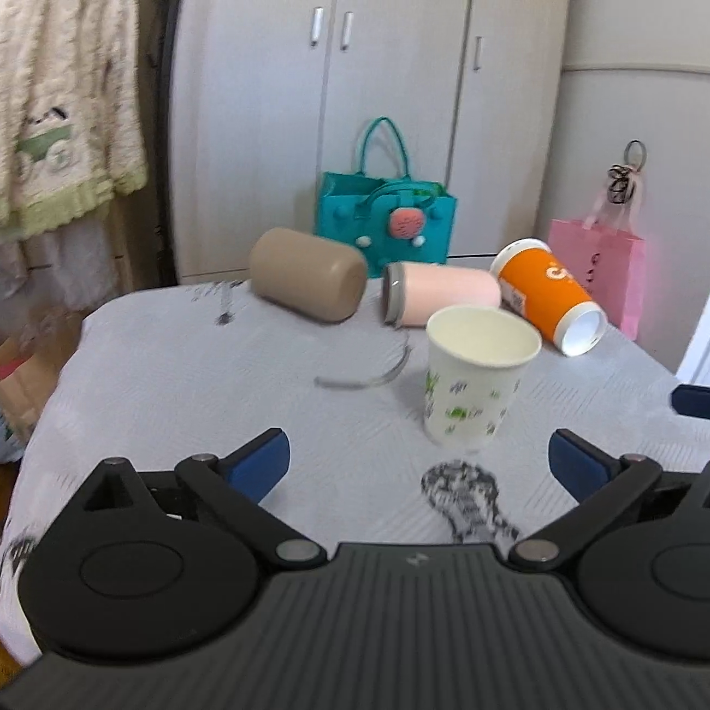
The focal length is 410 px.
If a vertical crop line were drawn between the orange cup at <538, 287> and the pink bottle at <416, 291>, which side, right or left, should you keep to retain the pink bottle at <416, 291>?
=> left
After a horizontal flip of this frame, like a selfie preview, where would the orange cup at <538, 287> appear: left or right?
=> left
